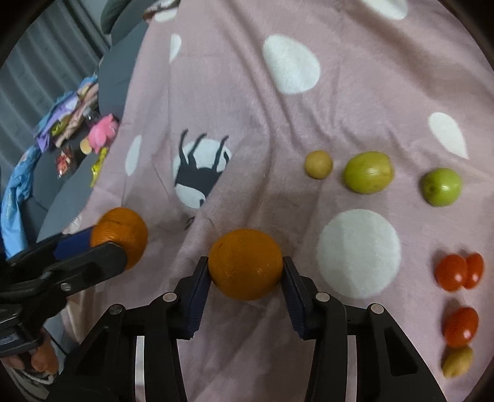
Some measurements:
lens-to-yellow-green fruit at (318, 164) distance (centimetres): 15
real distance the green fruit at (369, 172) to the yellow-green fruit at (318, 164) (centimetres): 5
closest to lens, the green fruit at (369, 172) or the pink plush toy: green fruit
